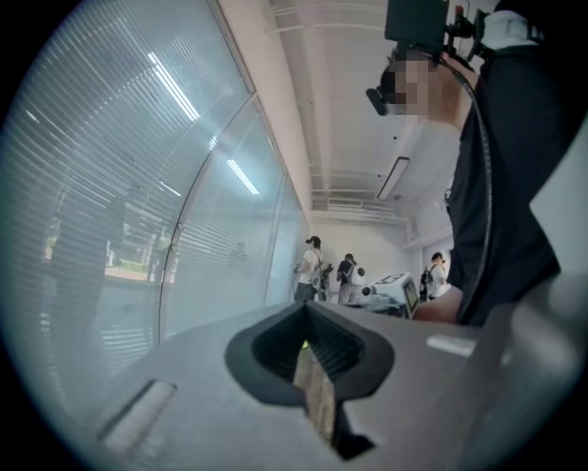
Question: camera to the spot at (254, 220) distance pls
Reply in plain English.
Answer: Relative to the camera, the spot at (254, 220) sits at a depth of 1.23 m.

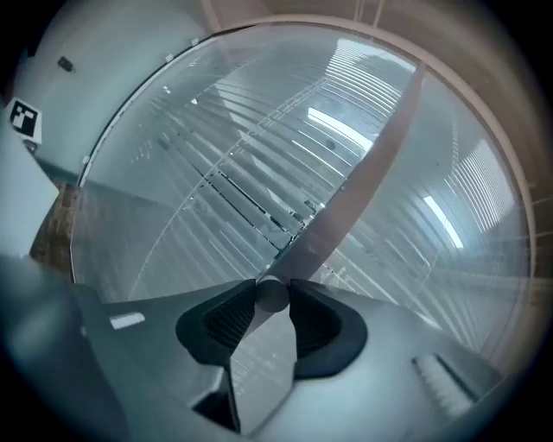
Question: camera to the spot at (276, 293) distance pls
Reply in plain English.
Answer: Relative to the camera, the spot at (276, 293) sits at a depth of 0.10 m.

